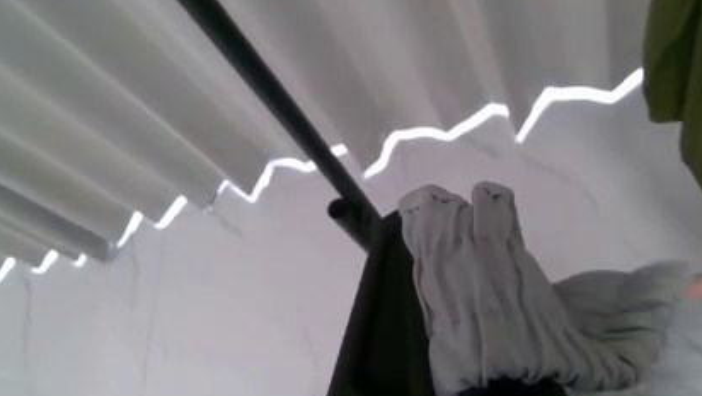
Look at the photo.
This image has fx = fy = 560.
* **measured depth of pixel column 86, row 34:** 1.12 metres
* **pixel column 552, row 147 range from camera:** 1.32 metres
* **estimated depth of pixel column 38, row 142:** 1.38 metres
